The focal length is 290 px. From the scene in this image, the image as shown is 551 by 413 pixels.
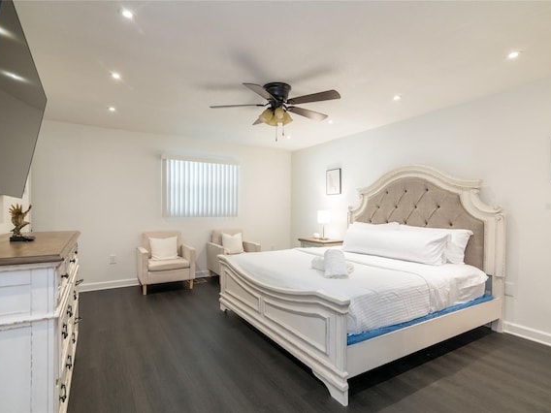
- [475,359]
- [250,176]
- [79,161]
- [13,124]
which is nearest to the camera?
[13,124]

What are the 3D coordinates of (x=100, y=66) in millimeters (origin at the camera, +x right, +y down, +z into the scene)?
(-1530, -1224, 2504)

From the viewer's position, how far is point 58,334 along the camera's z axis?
1.42 metres

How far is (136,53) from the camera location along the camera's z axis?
90.8 inches

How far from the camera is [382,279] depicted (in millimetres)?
2405

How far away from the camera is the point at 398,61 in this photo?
8.13ft

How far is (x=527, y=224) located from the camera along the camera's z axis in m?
2.94

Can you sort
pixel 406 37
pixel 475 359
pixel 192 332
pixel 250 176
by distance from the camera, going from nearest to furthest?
pixel 406 37, pixel 475 359, pixel 192 332, pixel 250 176

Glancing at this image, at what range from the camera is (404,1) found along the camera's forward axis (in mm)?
1751

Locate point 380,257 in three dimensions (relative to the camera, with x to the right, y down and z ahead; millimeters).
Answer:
(1247, 604, 3472)

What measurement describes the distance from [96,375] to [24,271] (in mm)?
1412

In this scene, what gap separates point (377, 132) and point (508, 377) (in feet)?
10.8

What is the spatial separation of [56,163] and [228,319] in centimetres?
338

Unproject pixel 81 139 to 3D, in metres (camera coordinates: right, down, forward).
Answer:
(-2.92, -1.02, 4.32)

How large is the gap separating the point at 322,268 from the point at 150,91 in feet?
8.33

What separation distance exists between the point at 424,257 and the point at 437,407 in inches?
58.7

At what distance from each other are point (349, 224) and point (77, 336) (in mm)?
3706

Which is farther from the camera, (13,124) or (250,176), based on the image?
(250,176)

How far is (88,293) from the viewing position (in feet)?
13.8

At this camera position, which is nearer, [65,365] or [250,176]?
[65,365]

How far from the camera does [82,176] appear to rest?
4.35m

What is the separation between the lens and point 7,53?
4.92ft

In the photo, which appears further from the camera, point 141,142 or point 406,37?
point 141,142
